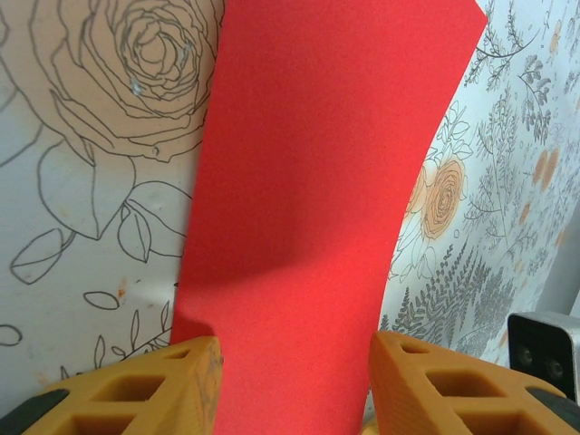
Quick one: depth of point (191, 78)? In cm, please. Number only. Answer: 6.9
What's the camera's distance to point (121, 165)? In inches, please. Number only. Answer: 2.5
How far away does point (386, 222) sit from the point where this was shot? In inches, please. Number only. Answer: 5.2
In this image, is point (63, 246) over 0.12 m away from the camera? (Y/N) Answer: N
